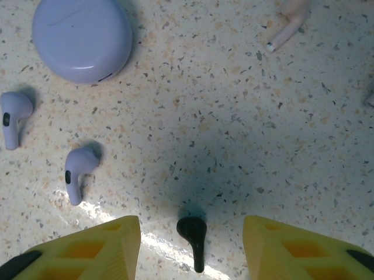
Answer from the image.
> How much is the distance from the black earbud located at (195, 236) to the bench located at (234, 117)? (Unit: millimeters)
69
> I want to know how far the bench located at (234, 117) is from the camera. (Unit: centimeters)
12.6
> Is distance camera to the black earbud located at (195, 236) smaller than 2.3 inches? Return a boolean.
false
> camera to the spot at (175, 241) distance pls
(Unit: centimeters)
13.0
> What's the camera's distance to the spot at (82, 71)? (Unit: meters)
0.112
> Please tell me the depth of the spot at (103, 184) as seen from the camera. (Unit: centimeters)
13.1
